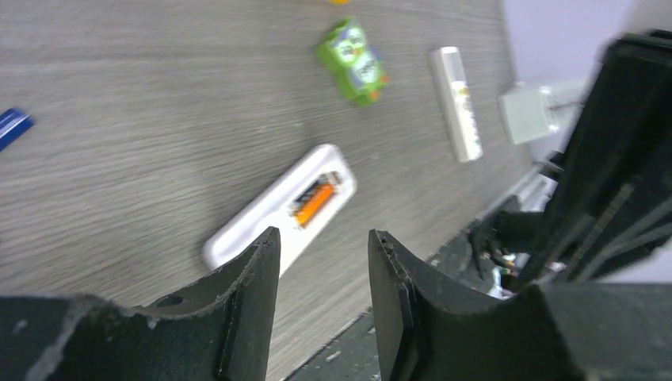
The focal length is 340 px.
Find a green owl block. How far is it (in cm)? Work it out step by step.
Location: (351, 59)
Endpoints: (332, 31), (377, 99)
Size in pixels = √((377 − 332)² + (99 − 31)²) = 82 px
Real size ≈ 7.1 cm
Depth = focal length × real size / size in pixels = 340 × 7.1 / 82 = 29.4 cm
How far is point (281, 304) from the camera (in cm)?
24.7
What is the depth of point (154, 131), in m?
0.20
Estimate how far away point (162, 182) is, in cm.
19.7
